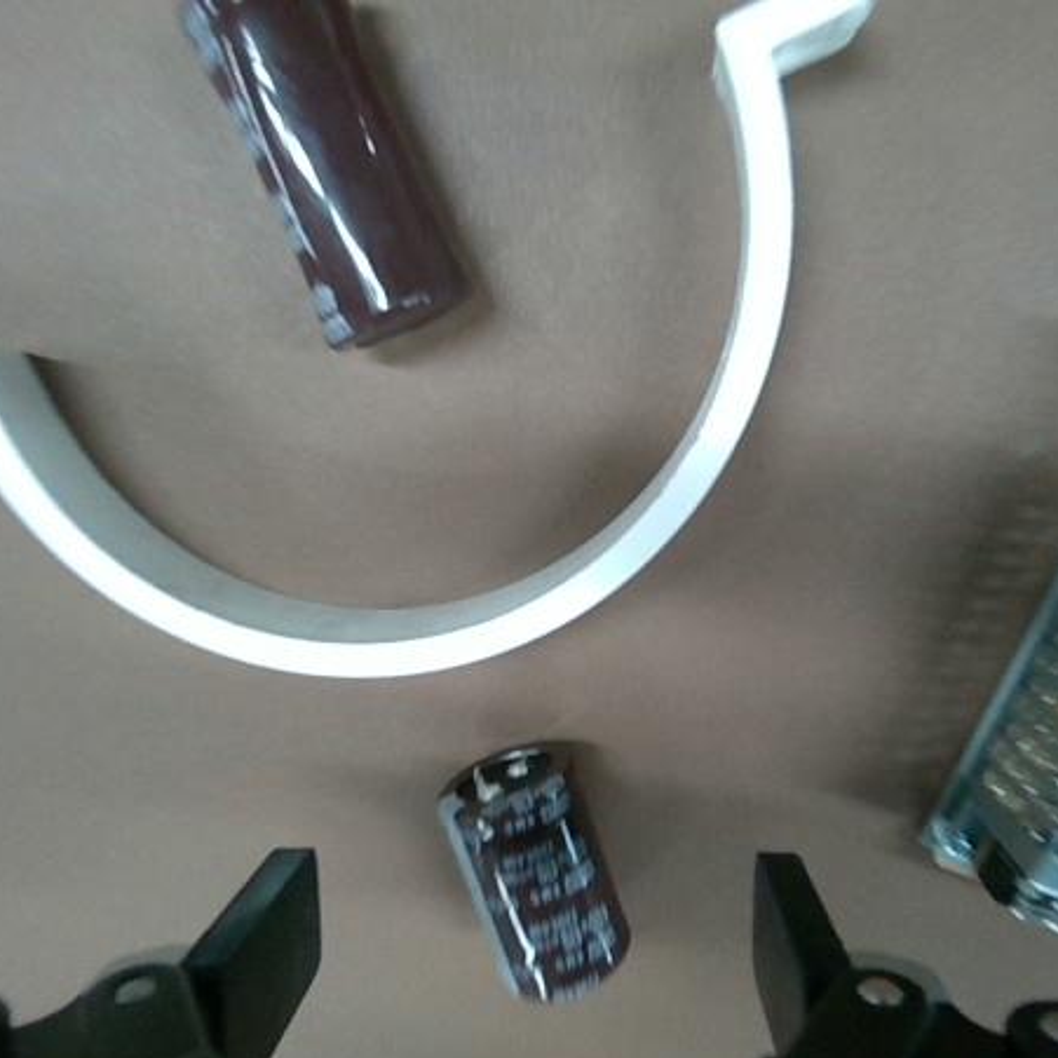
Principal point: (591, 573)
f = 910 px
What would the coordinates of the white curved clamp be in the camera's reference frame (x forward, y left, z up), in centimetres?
(18.7, 3.5, -1.0)

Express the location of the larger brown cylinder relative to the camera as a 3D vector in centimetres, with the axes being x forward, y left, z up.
(15.4, 4.5, 6.9)

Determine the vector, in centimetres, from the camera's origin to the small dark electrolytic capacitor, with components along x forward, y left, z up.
(18.7, 1.1, -6.2)

